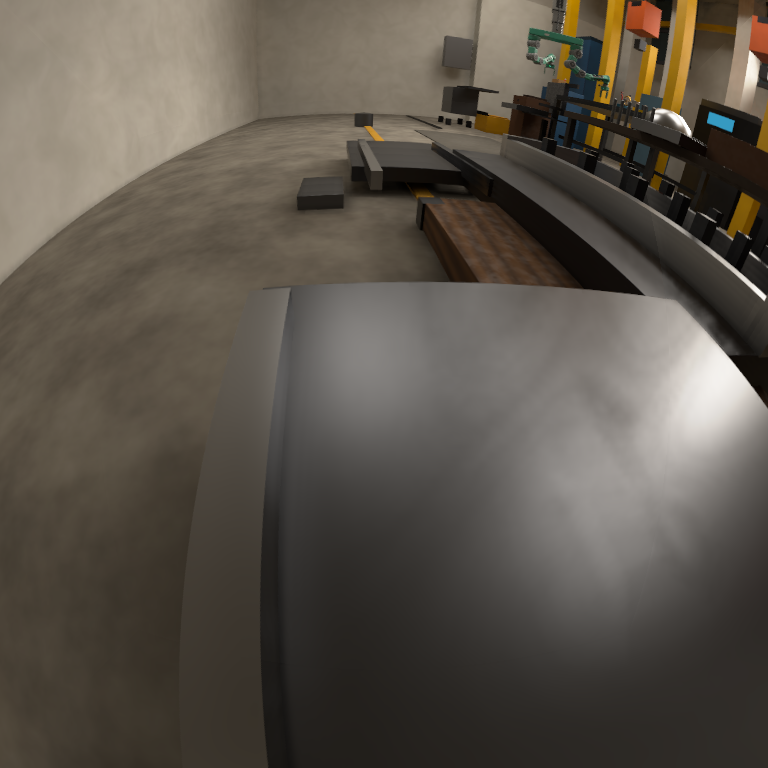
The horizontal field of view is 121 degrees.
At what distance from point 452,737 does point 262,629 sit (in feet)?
0.38

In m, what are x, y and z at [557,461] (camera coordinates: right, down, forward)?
(0.131, 0.059, 0.250)

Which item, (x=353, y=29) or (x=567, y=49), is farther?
(x=353, y=29)

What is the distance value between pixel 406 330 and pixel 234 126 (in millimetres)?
6241

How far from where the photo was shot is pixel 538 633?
0.16 m

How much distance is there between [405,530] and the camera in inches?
8.31

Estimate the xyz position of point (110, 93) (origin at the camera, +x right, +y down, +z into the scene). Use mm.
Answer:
(-1945, -2066, 1455)

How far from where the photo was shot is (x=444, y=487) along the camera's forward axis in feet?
0.77

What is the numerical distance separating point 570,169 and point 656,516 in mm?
1274

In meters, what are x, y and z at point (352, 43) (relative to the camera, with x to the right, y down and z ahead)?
(-0.627, -6.781, 4.974)

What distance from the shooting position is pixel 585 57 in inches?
159.00

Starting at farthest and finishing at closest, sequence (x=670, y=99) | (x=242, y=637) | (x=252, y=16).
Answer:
1. (x=252, y=16)
2. (x=670, y=99)
3. (x=242, y=637)

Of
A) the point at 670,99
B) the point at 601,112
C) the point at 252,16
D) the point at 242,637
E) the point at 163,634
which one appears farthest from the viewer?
the point at 252,16

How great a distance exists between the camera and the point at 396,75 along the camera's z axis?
5582 millimetres

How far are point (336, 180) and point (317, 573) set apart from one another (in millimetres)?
1579

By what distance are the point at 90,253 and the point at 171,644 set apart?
4.872 feet

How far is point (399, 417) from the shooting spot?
0.900 feet

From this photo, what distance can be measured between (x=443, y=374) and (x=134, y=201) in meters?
2.23

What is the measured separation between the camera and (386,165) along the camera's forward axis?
54.22 inches

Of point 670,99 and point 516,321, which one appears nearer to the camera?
point 516,321

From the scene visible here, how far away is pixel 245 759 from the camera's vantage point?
8.5 cm

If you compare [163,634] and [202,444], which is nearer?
[163,634]

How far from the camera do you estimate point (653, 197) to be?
1.15 m
